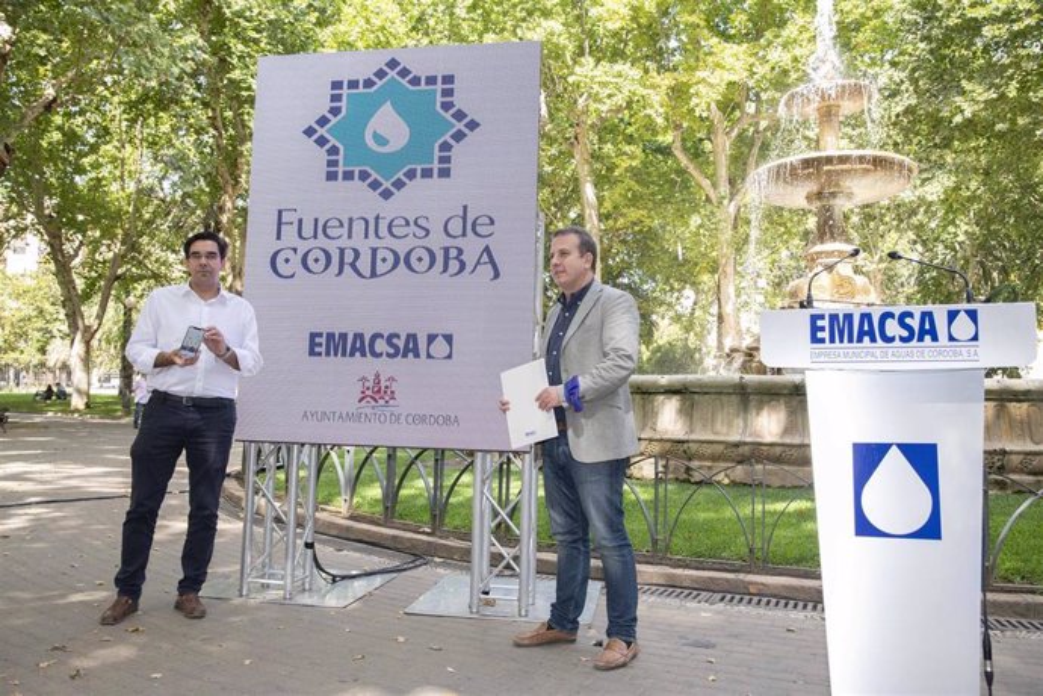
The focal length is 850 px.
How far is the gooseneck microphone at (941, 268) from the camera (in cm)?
352.9
